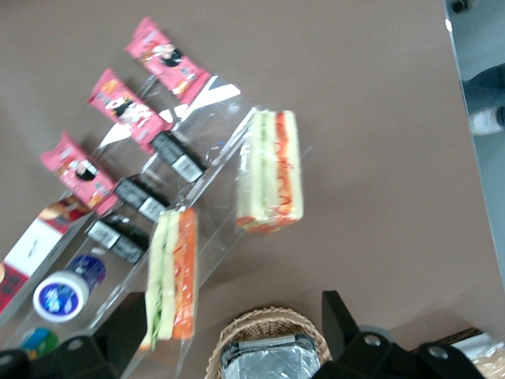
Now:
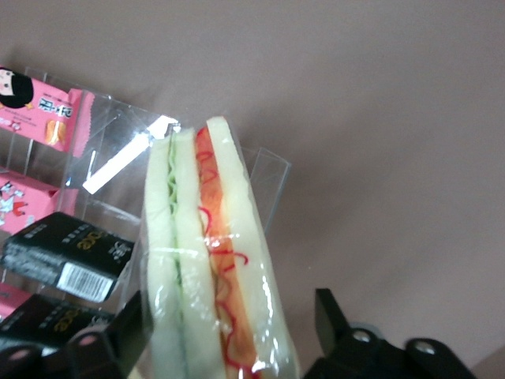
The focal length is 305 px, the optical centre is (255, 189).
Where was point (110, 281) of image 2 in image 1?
[199, 173]
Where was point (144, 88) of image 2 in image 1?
[231, 81]
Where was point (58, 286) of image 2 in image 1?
[173, 165]
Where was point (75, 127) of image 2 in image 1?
[192, 89]
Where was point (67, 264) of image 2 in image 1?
[183, 156]
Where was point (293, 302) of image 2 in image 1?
[270, 250]
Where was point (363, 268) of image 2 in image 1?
[321, 243]
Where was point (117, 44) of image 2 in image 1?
[226, 50]
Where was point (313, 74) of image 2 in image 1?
[332, 111]
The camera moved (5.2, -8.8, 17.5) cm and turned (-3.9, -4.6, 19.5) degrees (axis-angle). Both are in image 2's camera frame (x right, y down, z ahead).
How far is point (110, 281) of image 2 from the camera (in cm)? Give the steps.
Same point in image 1: (199, 173)
Lens distortion: small
Corrected for the turn = (199, 173) rotated by (3.9, 4.6, -19.5) degrees = (218, 168)
Disparity in y = 168 - 281 = -113 px
Pixels from centre = 168 - 189 = -21 px
Depth = (focal length * move down - pixels from centre * move ahead) / disparity = (305 * (-8.8) - (-21) * 17.5) / (-113) = (-2684 - (-367.5)) / (-113) = -2316.5 / (-113) = 20.5 cm
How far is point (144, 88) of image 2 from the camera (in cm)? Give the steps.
Same point in image 1: (231, 81)
Lens distortion: small
Corrected for the turn = (231, 81) rotated by (3.9, 4.6, -19.5) degrees = (216, 69)
Disparity in x = 216 - 144 = 72 px
Pixels from centre = 216 - 255 = -39 px
Depth = (focal length * move right - pixels from centre * move ahead) / disparity = (305 * 5.2 - (-39) * 17.5) / 72 = (1586 - (-682.5)) / 72 = 2268.5 / 72 = 31.5 cm
